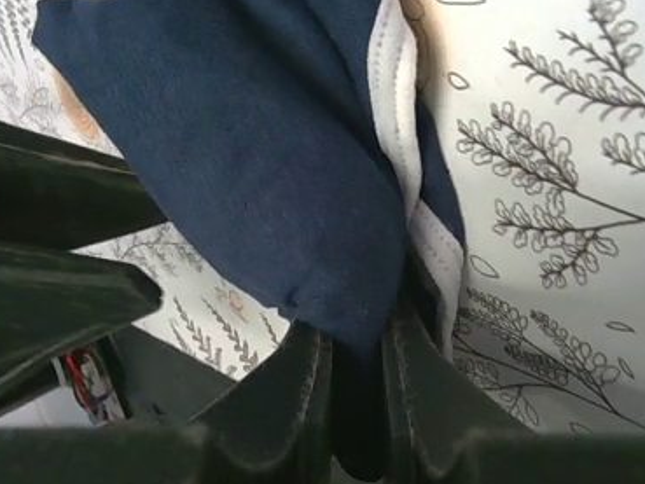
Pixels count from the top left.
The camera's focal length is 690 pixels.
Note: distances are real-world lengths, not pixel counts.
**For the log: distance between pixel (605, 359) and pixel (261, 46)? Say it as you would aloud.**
eighty-four millimetres

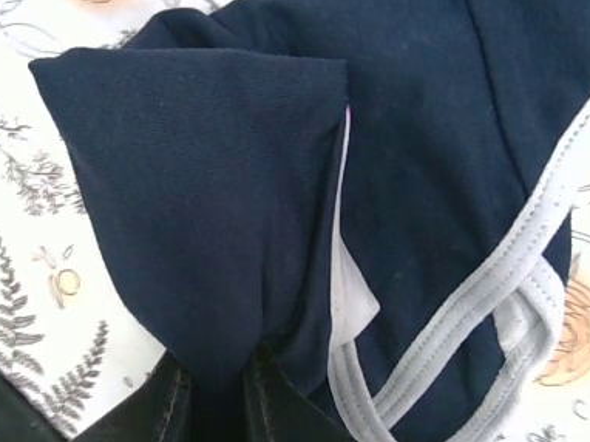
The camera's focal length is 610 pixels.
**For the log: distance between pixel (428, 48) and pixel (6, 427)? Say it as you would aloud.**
one hundred fifty-nine millimetres

